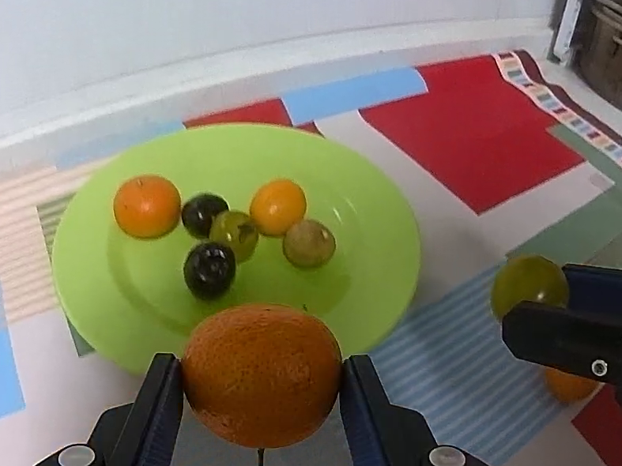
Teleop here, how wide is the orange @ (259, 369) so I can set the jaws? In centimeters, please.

3.6cm wide.

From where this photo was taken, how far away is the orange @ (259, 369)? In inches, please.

Maybe 4.1in.

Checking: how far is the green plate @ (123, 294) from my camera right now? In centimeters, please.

Roughly 25.8cm.

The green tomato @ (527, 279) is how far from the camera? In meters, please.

The green tomato @ (527, 279) sits about 0.142m away.

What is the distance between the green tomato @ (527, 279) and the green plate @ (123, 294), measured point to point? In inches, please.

Estimated: 7.9in.

